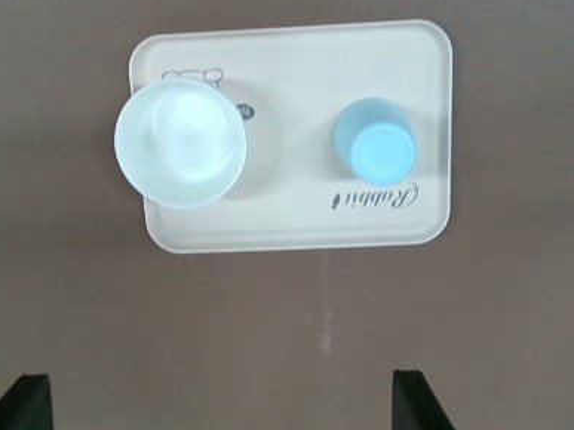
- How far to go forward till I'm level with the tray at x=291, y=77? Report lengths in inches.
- Estimated 15.7 inches.
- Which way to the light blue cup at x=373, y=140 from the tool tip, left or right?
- That's right.
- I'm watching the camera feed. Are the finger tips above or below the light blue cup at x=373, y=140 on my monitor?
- In the camera image, the finger tips are below the light blue cup at x=373, y=140.
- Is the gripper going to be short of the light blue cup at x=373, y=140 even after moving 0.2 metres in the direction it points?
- yes
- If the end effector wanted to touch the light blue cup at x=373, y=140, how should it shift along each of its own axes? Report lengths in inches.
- It's 4.0 inches to the right, 2.2 inches up and 12.5 inches forward.
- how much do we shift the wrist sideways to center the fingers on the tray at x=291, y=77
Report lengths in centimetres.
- I'd say 3.9 centimetres to the right.
